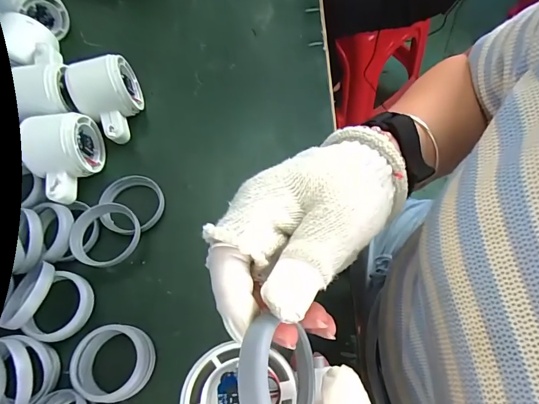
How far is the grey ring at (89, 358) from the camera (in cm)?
31.0
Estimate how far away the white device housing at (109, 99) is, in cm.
38.6
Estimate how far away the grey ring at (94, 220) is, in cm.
34.7
